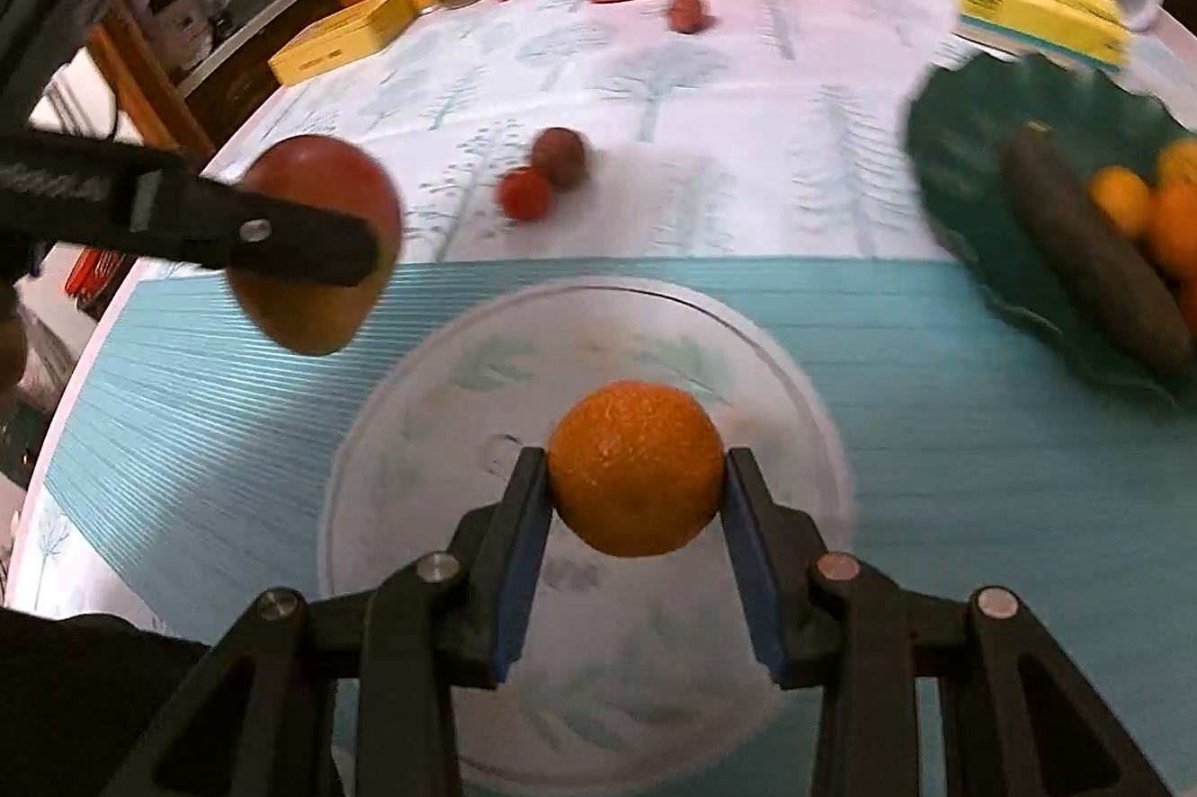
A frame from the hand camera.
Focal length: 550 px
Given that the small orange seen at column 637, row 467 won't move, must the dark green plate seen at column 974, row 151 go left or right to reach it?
left
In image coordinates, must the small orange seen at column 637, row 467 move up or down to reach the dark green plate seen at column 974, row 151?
up
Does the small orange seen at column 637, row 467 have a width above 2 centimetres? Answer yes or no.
yes
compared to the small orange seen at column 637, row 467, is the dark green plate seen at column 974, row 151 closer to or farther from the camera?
farther
